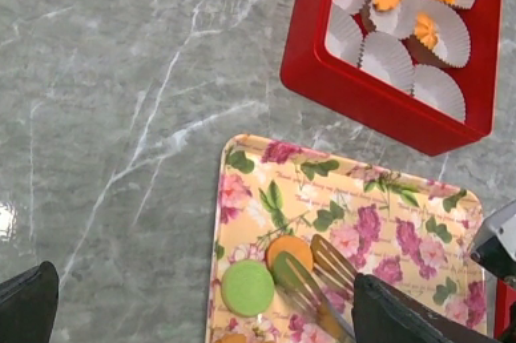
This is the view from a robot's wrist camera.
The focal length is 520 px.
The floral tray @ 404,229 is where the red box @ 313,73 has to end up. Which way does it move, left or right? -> Right.
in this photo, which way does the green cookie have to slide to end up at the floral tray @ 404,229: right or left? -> Right.
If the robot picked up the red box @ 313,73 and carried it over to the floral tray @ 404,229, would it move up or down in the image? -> Down.
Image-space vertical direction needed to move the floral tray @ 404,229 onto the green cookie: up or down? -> Down.
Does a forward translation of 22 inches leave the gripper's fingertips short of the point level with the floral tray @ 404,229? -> No.
